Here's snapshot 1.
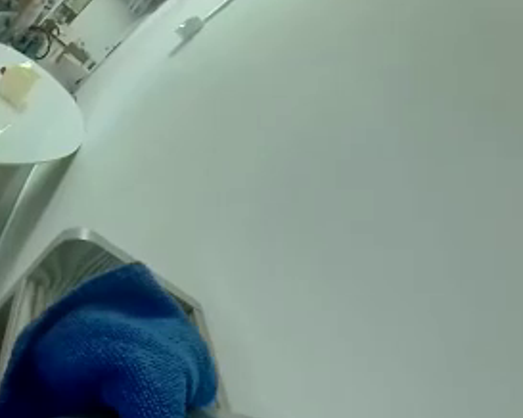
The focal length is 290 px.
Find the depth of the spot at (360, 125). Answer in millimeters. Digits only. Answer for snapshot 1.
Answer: 283
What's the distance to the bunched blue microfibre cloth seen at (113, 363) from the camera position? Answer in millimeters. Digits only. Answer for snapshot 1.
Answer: 80
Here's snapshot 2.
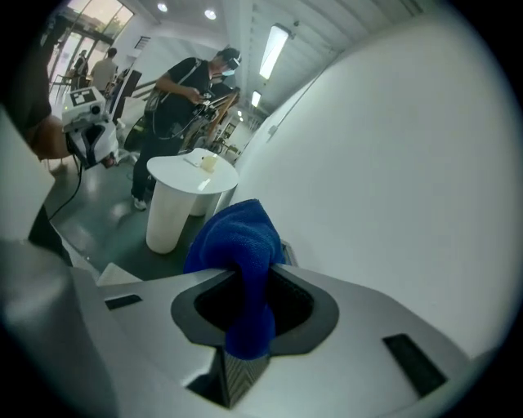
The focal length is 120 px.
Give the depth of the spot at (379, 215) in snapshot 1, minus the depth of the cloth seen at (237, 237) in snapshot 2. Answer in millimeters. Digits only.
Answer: 115
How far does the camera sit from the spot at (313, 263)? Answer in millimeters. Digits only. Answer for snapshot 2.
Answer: 158
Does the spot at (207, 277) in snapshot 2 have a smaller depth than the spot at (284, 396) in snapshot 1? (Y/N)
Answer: Y
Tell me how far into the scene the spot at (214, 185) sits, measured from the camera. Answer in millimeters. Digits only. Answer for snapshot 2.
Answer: 828
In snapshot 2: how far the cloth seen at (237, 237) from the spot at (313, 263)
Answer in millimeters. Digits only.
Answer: 124
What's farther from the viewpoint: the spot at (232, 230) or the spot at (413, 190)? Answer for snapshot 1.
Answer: spot at (232, 230)
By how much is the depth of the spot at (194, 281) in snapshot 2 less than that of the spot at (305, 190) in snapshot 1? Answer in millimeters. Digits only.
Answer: 202
